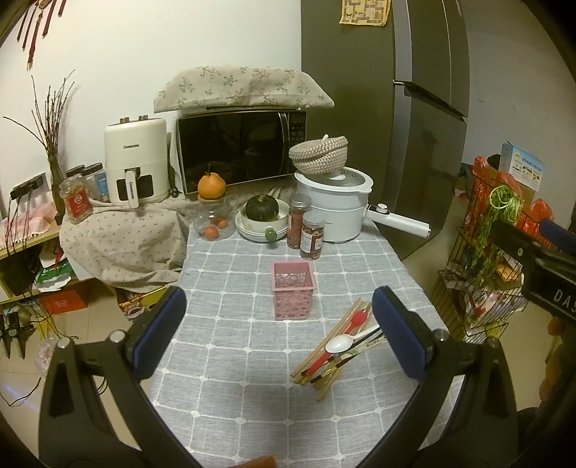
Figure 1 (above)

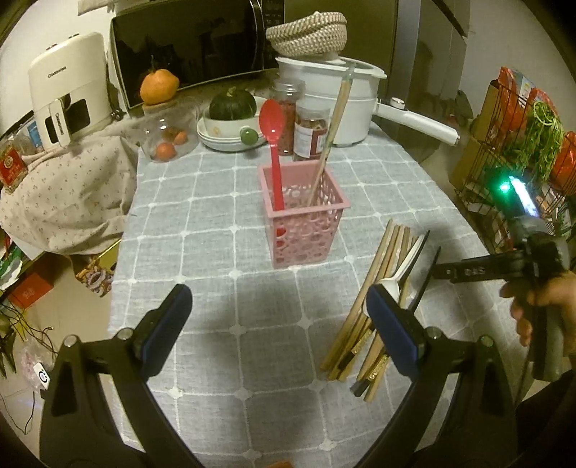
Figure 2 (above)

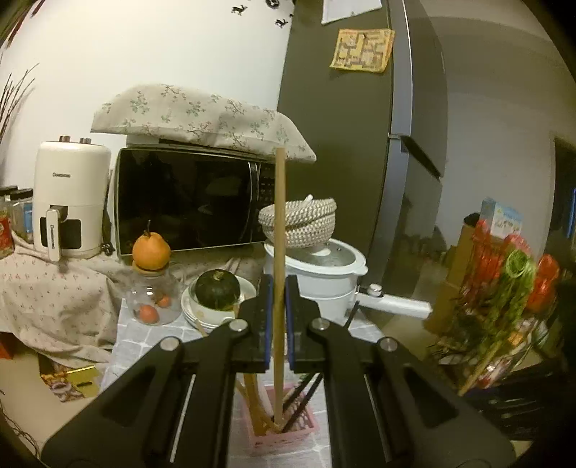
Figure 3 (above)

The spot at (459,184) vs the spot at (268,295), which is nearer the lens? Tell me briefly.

the spot at (268,295)

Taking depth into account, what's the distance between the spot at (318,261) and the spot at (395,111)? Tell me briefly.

19.2 in

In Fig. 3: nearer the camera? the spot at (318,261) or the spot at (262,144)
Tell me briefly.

The spot at (318,261) sits closer.

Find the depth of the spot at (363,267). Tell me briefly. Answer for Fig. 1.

Its depth is about 21.5 in.

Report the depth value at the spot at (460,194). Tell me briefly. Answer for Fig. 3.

I'd say 79.0 in.

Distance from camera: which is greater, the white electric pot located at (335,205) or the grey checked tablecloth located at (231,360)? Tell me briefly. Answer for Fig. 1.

The white electric pot, it's more distant.

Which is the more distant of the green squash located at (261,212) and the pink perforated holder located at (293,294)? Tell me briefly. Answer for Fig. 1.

The green squash, I'd say.

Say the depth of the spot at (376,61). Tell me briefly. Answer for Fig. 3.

It's 20.3 in away.

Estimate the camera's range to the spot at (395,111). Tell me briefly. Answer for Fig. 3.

It's about 20.3 in away.

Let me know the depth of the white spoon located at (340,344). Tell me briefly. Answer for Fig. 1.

It's about 13.3 in away.

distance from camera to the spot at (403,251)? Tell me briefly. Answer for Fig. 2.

Close to 10.7 in.

